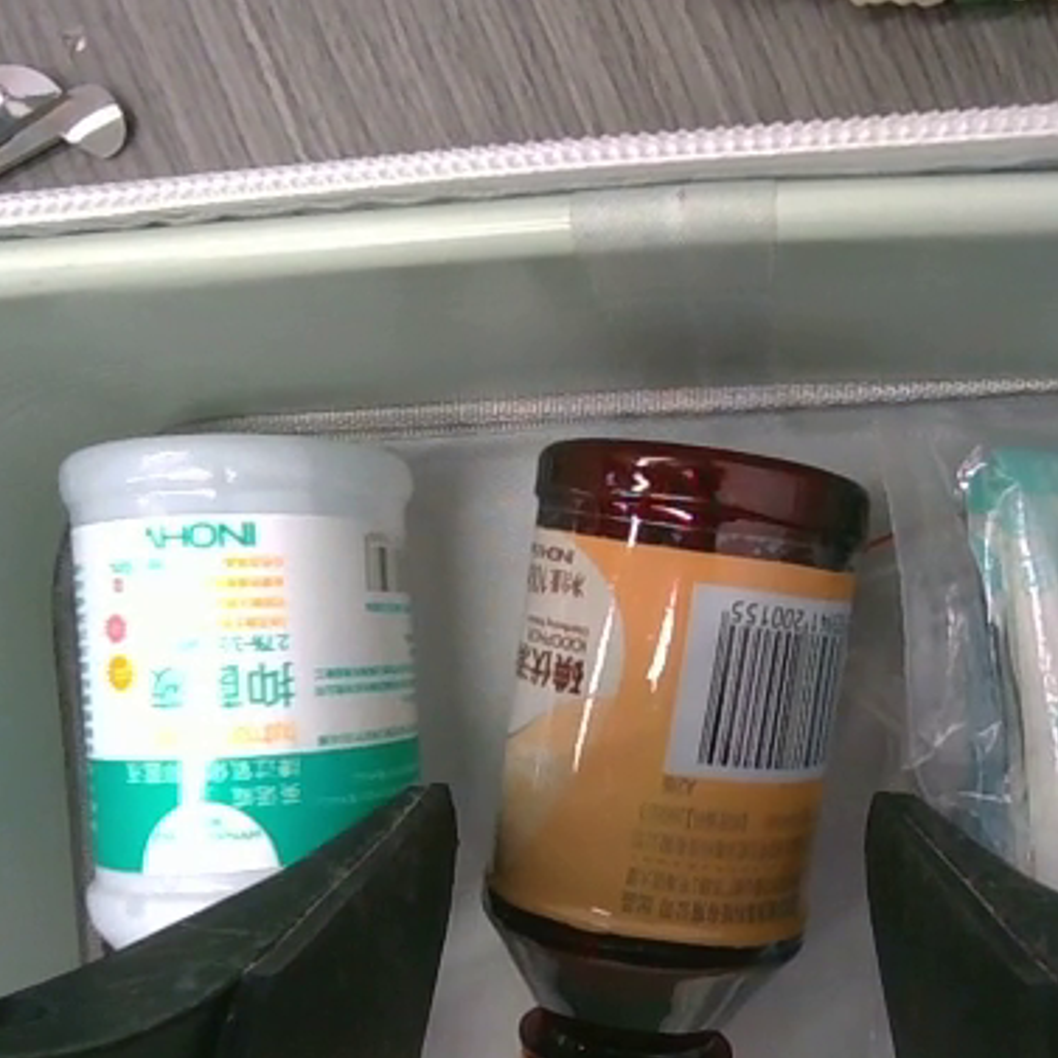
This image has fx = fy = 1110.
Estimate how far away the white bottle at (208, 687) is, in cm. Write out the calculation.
True size ≈ 4.1 cm
Opposite edges: (82, 696), (413, 674)
Size in the image = √((413 − 82)² + (696 − 674)²) = 332 px
Depth = focal length × true size / size in the image = 1110 × 4.1 / 332 = 13.7 cm
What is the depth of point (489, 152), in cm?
9.5
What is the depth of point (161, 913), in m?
0.135
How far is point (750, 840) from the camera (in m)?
0.138
